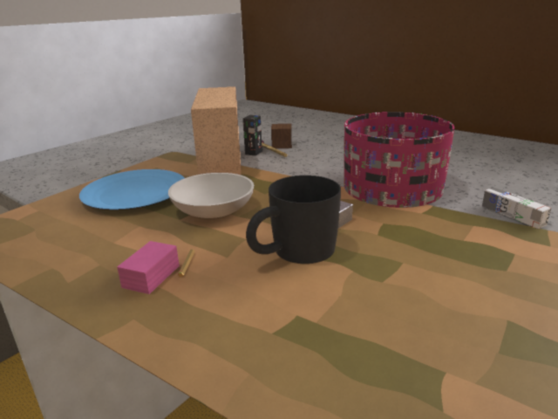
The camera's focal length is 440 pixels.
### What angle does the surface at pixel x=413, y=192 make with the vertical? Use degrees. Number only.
3

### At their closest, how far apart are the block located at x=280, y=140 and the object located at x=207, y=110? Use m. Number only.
0.06

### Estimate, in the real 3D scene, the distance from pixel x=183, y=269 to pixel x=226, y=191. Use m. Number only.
0.18

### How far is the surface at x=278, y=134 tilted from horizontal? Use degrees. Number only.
90

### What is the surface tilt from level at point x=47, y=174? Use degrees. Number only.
0

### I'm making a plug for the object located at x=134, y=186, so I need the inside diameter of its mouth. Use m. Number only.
0.13

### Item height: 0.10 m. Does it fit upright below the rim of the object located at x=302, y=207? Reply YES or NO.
NO

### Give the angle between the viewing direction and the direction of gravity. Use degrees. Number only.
65

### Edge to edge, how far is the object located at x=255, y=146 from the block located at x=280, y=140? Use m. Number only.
0.02

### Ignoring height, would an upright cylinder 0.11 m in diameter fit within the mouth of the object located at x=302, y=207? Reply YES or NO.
NO

